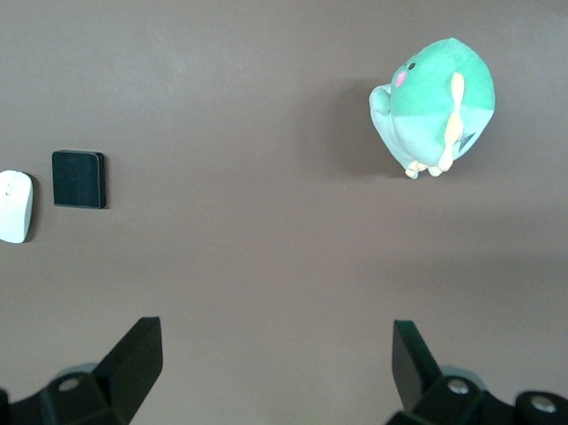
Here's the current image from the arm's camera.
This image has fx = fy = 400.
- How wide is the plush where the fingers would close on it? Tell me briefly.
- The plush: about 10.9 cm.
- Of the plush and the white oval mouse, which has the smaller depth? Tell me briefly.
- The plush is in front.
